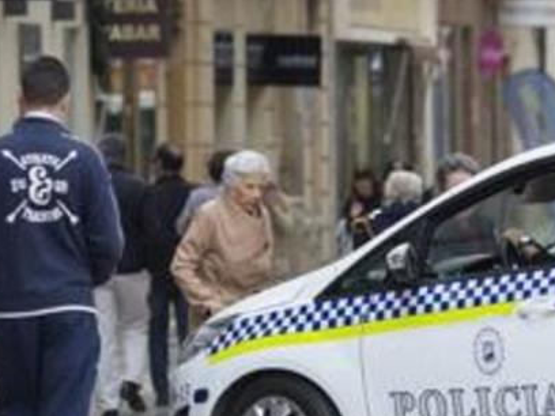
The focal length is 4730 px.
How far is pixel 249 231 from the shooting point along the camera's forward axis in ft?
84.4

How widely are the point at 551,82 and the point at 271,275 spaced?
20.9m

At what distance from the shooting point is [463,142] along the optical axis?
69947 mm

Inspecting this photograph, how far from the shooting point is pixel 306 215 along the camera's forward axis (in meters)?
57.8

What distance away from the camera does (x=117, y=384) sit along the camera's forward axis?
30.3 meters

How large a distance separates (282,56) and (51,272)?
3793cm

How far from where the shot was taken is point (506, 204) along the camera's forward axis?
19843mm

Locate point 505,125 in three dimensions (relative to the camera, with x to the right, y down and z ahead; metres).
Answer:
(3.51, -1.27, 72.93)

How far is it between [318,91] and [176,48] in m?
7.71

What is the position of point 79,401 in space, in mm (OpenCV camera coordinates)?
(-682, 668, 16344)

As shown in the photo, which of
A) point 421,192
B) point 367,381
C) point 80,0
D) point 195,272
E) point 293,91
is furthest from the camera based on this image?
point 293,91

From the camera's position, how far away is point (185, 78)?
51839mm

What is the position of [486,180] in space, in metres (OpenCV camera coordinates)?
(0.87, -0.12, 19.77)

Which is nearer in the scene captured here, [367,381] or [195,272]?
[367,381]

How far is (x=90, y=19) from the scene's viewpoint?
47.2 m

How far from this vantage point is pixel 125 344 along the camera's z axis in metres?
30.8

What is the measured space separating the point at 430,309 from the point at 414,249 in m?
0.27

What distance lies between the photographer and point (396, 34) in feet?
208

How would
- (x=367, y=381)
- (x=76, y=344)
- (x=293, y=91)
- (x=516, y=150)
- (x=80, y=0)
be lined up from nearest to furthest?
(x=76, y=344), (x=367, y=381), (x=80, y=0), (x=293, y=91), (x=516, y=150)

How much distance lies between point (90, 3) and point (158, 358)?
15717 mm

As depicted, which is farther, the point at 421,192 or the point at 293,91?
the point at 293,91

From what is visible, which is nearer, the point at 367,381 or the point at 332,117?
the point at 367,381

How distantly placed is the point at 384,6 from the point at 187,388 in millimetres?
42326
